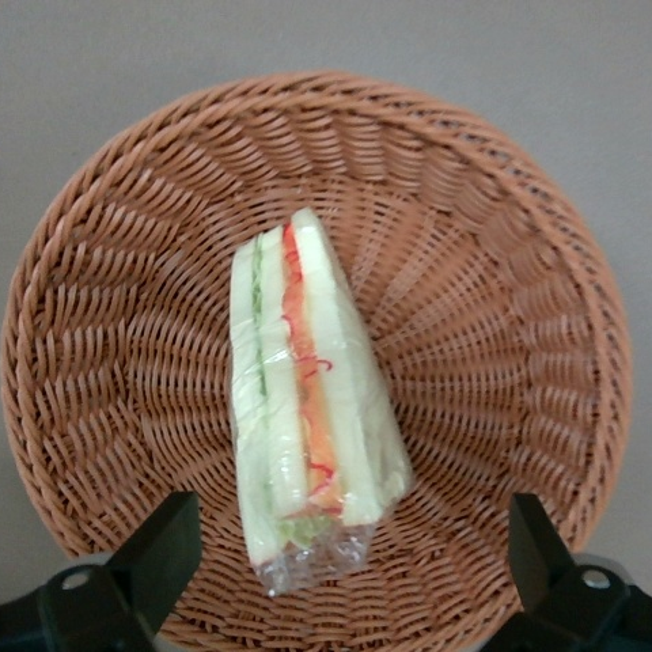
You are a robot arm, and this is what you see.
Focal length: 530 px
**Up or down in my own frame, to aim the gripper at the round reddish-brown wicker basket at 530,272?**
Up.

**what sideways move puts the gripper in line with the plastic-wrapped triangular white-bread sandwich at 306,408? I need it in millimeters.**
21 millimeters left.

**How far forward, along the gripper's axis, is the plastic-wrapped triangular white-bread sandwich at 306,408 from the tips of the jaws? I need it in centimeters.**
3.3 centimeters.

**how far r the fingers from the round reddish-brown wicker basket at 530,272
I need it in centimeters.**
14.8 centimeters.

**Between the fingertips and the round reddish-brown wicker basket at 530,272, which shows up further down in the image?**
The fingertips.

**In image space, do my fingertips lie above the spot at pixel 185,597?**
Yes.

